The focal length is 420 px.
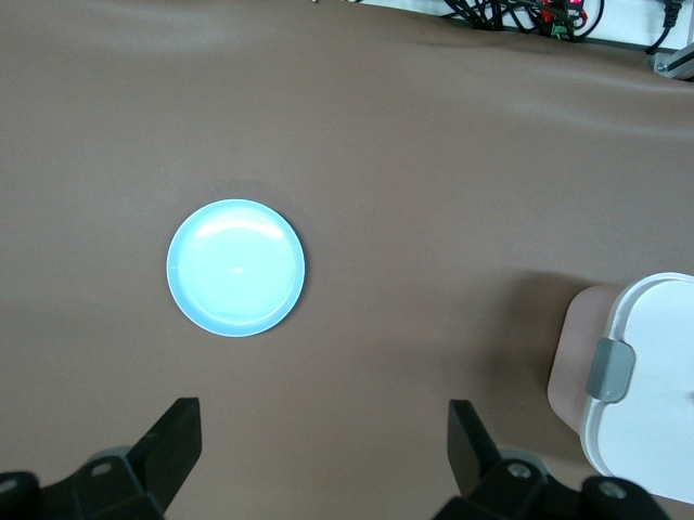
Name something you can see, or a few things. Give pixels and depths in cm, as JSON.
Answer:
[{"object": "blue plate", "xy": [235, 268], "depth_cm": 57.5}, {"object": "handle", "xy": [612, 371], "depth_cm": 43.5}]

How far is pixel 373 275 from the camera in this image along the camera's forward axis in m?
0.586

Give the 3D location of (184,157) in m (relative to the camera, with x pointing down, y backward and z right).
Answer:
(-0.147, -0.575, -0.228)

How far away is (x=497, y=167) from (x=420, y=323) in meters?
0.243

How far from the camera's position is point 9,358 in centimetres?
57.7

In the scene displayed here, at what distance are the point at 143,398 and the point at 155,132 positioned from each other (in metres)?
0.369

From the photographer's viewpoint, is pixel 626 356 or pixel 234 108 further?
pixel 234 108

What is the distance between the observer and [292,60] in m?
0.575

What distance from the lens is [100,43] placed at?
1.865 feet

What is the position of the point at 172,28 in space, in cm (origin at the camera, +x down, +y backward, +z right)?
(-32.3, -57.0, -24.3)

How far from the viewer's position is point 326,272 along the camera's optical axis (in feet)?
1.916

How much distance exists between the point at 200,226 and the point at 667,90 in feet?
2.214

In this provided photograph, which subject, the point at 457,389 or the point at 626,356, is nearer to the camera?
the point at 626,356

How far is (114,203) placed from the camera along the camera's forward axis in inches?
22.64

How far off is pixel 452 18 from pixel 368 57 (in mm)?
132

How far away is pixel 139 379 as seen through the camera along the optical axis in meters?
0.582

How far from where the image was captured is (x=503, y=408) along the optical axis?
59.4 cm
